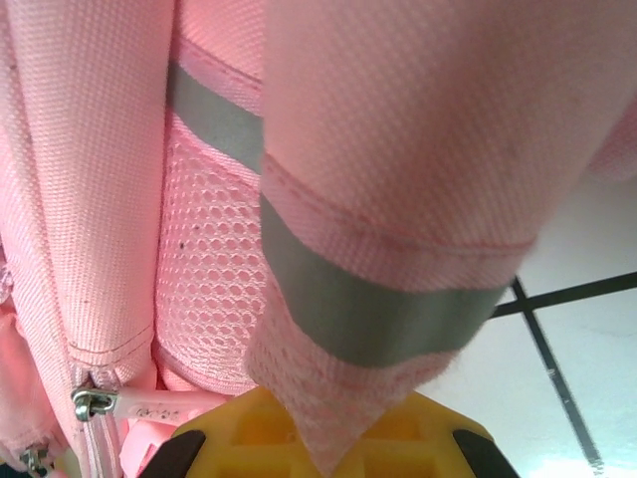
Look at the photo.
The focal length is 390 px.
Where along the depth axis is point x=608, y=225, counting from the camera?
10.4 cm.

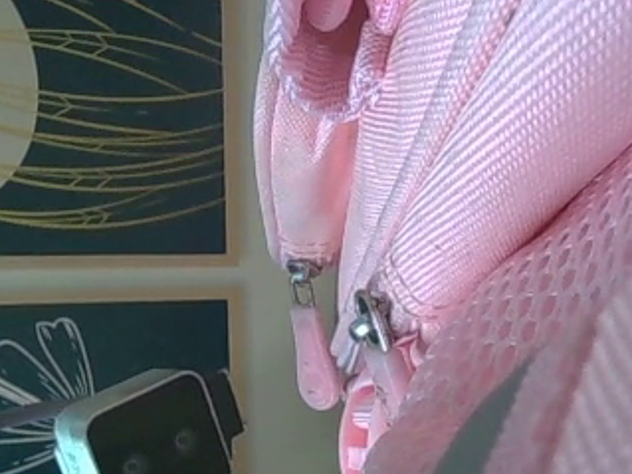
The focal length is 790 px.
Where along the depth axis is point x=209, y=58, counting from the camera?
76.8 cm.

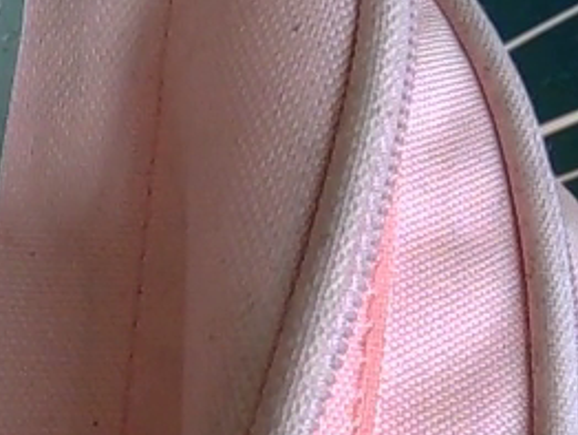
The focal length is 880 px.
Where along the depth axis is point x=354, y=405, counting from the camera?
10.9 cm.

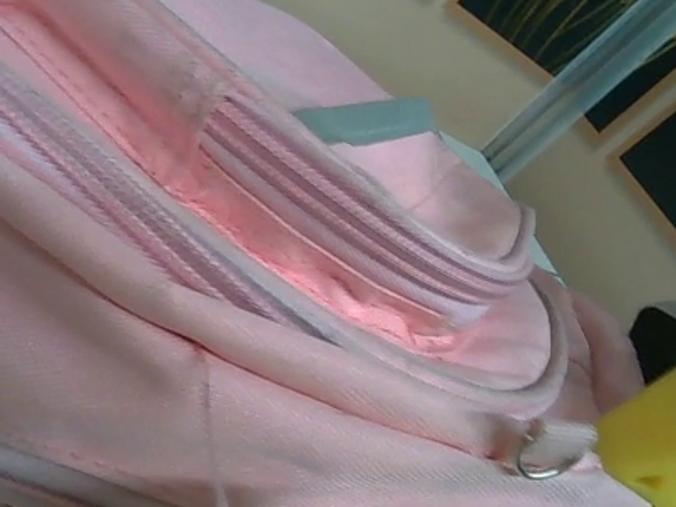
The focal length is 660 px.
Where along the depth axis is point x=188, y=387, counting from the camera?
12.7 cm.

